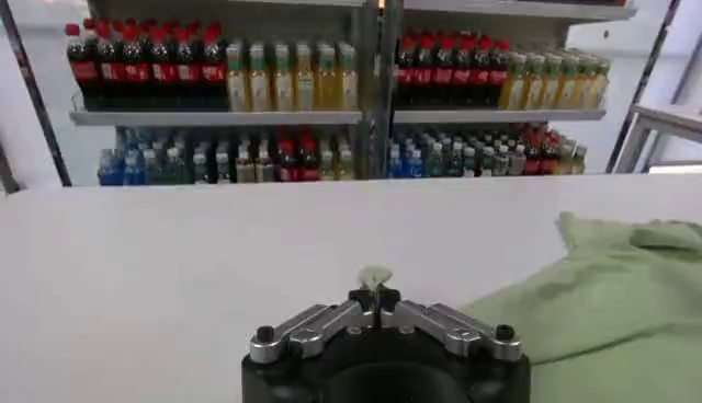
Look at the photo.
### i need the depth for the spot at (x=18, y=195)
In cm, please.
48 cm

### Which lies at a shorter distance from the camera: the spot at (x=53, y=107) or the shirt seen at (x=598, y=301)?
the shirt seen at (x=598, y=301)

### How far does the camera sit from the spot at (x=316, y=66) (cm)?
120 cm

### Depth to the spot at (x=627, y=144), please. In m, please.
1.33 m

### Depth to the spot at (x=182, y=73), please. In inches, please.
43 in

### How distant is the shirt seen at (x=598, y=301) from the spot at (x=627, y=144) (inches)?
51 in

